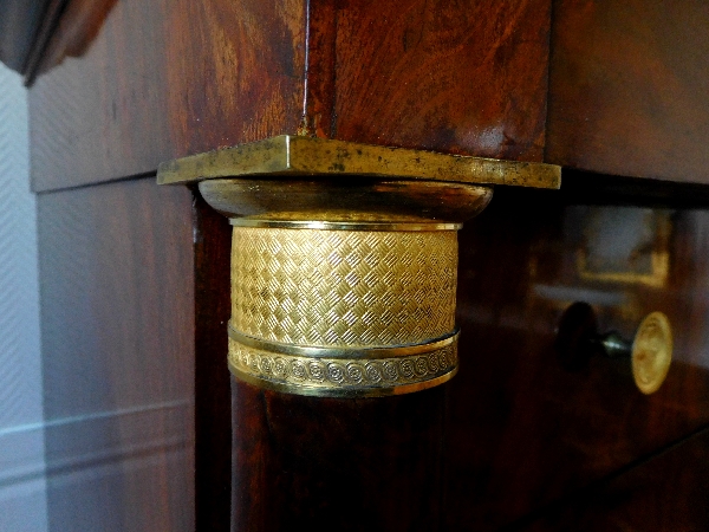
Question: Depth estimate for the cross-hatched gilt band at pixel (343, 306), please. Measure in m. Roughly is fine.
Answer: 0.25 meters

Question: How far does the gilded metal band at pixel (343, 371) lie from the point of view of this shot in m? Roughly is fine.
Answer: 0.25 meters

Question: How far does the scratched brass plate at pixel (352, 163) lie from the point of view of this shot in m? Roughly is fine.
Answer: 0.23 meters

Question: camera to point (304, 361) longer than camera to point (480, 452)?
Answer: No

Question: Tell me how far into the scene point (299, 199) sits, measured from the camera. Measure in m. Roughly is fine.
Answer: 0.24 meters

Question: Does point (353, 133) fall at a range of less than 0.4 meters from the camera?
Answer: Yes

